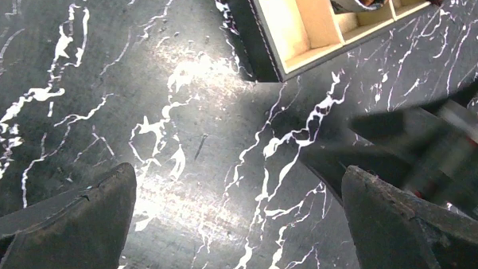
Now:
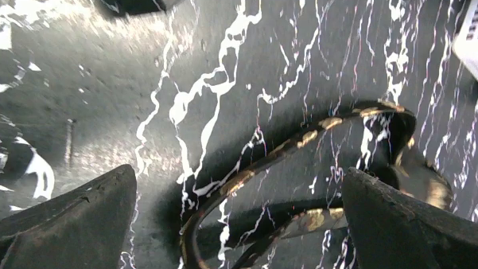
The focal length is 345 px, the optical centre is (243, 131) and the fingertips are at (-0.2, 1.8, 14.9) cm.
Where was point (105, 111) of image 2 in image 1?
[225, 135]
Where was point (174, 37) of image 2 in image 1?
[281, 101]
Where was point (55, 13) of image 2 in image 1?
[217, 71]
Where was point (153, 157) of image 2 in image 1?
[245, 175]
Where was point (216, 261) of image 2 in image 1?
out of view
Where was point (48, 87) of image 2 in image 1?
[200, 111]
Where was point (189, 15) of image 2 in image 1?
[294, 89]
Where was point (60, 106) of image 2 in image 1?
[202, 123]
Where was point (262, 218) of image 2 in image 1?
[310, 255]
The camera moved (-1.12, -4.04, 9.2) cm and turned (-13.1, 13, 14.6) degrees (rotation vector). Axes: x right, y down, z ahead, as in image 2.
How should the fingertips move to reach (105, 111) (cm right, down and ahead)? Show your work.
Same point in image 1: (225, 135)
Lens distortion: small
Without the rotation = (225, 135) rotated by (13.1, -13, -14.6) degrees = (135, 69)
Parallax in y = 69 - 111 = -42 px
Pixels from centre = 69 - 131 = -62 px
Depth = (focal length · move down - pixels from centre · move ahead) / parallax = (345 · (-4.04) - (-62) · 9.2) / (-42) = (-1393.8 - (-570.4)) / (-42) = -823.4 / (-42) = 19.6 cm
Right of the camera = (x - centre x) · depth / focal length = (105 - 243) · 19.6 / 345 = -7.8 cm
Down from the camera = (y - centre y) · depth / focal length = (111 - 131) · 19.6 / 345 = -1.1 cm
From the fingertips = (right, down, depth) - fingertips = (-7.8, -1.1, 19.6) - (-0.2, 1.8, 14.9) = (-7.6, -2.9, 4.7) cm
Is that point where the fingertips would close? no
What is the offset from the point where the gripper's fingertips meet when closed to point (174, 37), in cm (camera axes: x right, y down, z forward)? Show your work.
Same point in image 1: (281, 101)
Lens distortion: small
Without the rotation = (281, 101) rotated by (13.1, -13, -14.6) degrees = (183, 20)
Parallax in y = 20 - 37 = -17 px
Pixels from centre = 20 - 131 = -111 px
Depth = (focal length · move down - pixels from centre · move ahead) / parallax = (345 · (-4.04) - (-111) · 9.2) / (-17) = (-1393.8 - (-1021.2)) / (-17) = -372.6 / (-17) = 21.9 cm
Right of the camera = (x - centre x) · depth / focal length = (174 - 243) · 21.9 / 345 = -4.4 cm
Down from the camera = (y - centre y) · depth / focal length = (37 - 131) · 21.9 / 345 = -6.0 cm
From the fingertips = (right, down, depth) - fingertips = (-4.4, -6.0, 21.9) - (-0.2, 1.8, 14.9) = (-4.2, -7.8, 7.0) cm
Is that point where the fingertips would close? no
